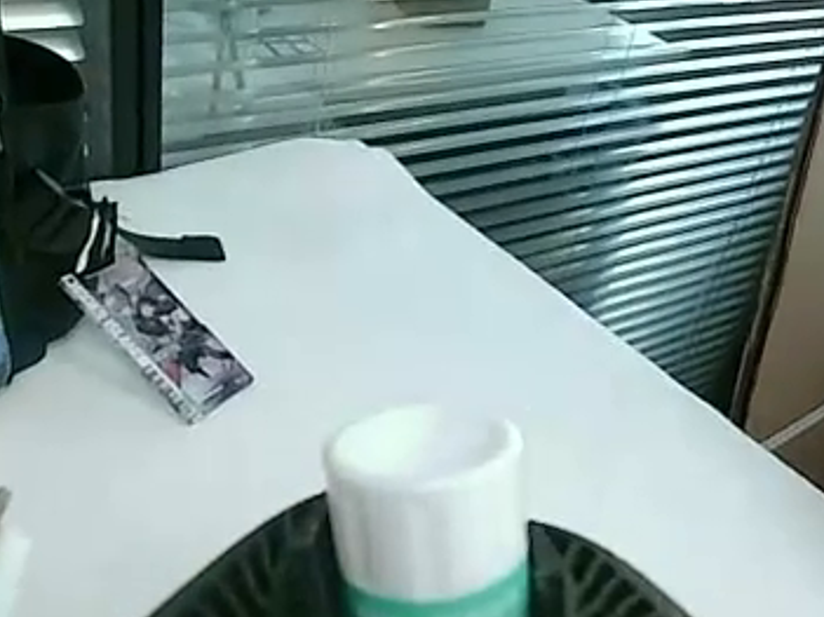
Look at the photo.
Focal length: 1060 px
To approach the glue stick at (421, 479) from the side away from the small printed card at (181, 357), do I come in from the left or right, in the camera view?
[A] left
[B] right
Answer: B
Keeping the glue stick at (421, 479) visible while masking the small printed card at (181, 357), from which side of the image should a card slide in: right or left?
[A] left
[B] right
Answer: A
